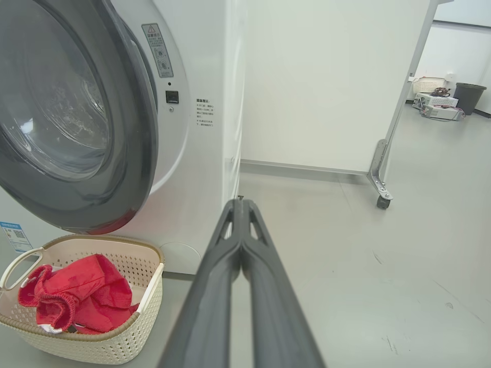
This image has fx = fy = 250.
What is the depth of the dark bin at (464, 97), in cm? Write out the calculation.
Real size ≈ 20.5 cm
Endpoints: (453, 95), (477, 101)
Size in pixels = √((477 − 453)² + (101 − 95)²) = 25 px
Depth = focal length × real size ÷ size in pixels = 250 × 20.5 ÷ 25 = 205.0 cm
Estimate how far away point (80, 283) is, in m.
0.395
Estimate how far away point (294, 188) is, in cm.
100.7
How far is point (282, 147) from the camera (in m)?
1.012
